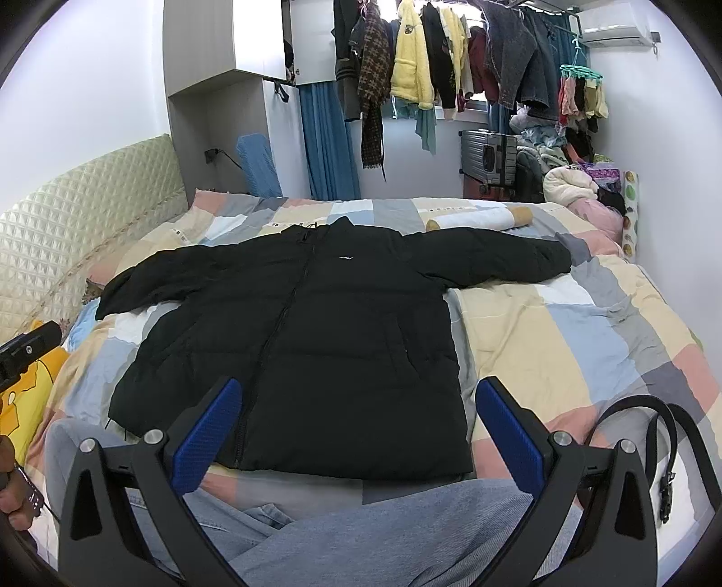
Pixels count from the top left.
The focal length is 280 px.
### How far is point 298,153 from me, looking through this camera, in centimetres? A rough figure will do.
About 198 cm.

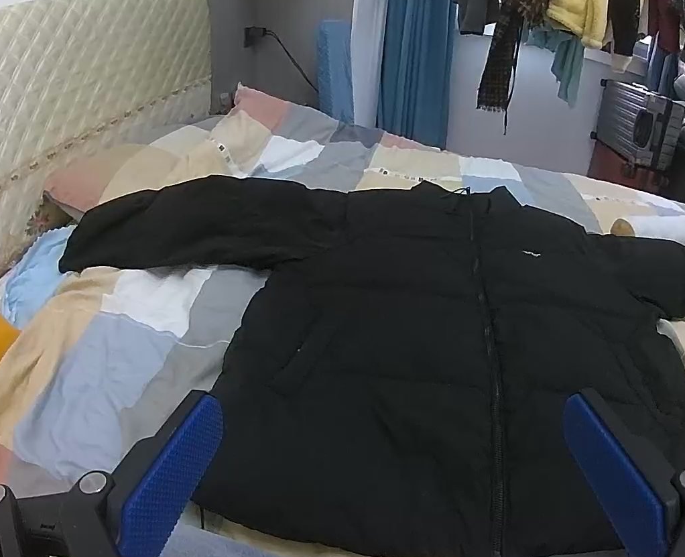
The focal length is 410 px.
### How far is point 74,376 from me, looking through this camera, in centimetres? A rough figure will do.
About 44 cm.

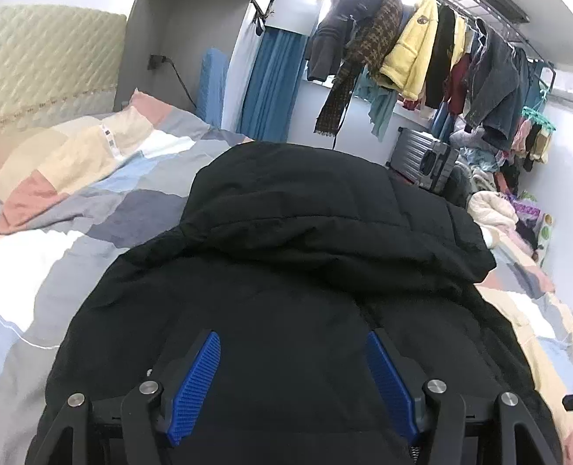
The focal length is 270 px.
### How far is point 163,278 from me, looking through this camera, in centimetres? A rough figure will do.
About 26 cm.

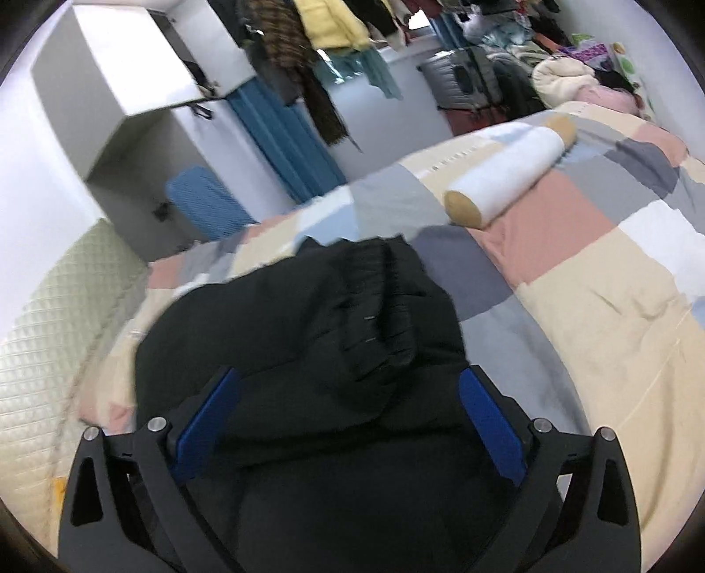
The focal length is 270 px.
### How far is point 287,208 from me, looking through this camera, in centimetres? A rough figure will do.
About 194 cm.

